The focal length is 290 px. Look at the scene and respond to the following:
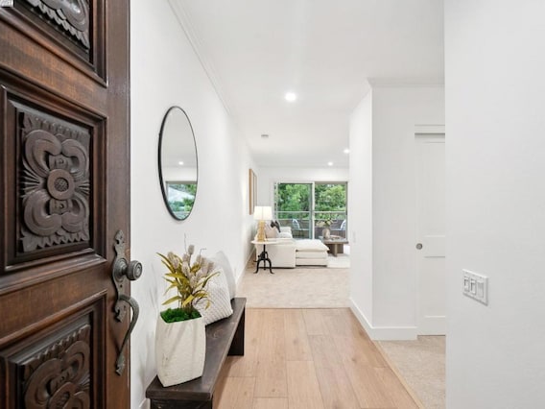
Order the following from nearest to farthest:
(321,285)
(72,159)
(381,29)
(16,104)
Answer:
(16,104), (72,159), (381,29), (321,285)

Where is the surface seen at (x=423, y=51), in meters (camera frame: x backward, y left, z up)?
(-2.36, -1.25, 1.26)

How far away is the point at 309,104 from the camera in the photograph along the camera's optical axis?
11.9ft

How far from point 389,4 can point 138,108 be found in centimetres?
165

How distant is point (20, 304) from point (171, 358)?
991 mm

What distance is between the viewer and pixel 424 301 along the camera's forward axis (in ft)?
9.88

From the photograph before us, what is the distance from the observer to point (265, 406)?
1920 mm

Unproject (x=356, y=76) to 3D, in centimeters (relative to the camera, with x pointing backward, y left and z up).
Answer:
(-281, -82, 125)

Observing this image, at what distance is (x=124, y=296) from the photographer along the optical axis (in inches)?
34.2

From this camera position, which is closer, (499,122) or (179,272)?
(499,122)

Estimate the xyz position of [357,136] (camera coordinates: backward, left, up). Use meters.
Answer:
(-3.54, -1.05, 0.83)

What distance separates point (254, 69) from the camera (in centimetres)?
272

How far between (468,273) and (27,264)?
1.52 metres

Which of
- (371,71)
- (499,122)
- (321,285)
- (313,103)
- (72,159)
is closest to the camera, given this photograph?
(72,159)

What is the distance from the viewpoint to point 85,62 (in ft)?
2.44

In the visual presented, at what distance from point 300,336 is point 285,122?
3.03 meters

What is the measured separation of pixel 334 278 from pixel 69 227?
5008 mm

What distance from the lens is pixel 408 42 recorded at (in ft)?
7.35

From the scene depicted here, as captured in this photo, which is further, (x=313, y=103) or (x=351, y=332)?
(x=313, y=103)

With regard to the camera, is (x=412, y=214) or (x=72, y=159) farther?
(x=412, y=214)

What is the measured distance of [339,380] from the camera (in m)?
2.18

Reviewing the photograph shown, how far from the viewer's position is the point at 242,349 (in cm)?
257

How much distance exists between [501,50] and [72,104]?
1.43m
